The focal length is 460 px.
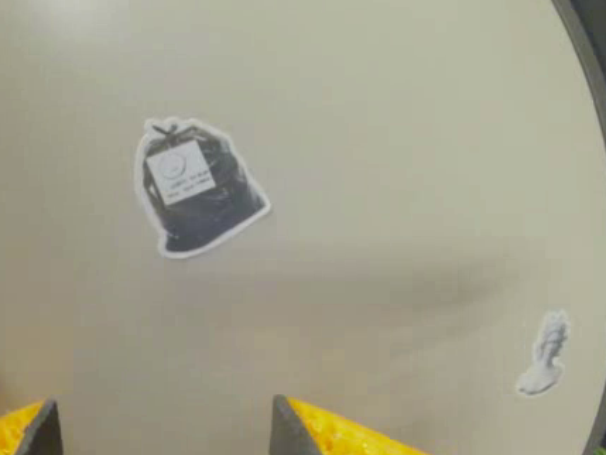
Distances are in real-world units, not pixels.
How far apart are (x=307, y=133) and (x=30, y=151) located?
0.299 ft

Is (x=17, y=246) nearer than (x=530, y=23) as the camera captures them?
Yes

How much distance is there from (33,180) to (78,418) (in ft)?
0.31

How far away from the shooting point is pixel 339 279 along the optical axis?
14.2 centimetres

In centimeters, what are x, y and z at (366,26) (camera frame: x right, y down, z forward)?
(2.7, -8.0, 15.0)

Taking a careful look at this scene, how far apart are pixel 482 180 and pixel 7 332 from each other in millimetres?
170

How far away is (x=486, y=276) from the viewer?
149mm

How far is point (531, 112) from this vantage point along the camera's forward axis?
0.16 m

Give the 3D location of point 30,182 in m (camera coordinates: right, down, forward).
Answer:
(-0.087, -0.017, 0.130)

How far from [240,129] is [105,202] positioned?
0.165 feet

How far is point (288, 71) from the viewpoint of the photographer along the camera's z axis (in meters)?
0.14

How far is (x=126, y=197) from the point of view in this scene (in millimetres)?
135

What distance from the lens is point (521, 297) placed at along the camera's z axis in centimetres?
15.1

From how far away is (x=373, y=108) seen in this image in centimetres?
14.8

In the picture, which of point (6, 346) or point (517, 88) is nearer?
point (6, 346)

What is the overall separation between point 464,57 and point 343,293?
10.6cm

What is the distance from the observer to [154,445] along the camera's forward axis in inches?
5.12

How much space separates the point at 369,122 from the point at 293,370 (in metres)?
0.09

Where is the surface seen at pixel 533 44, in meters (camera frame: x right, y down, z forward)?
(0.101, -0.082, 0.160)

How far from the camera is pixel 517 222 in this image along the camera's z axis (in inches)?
6.00
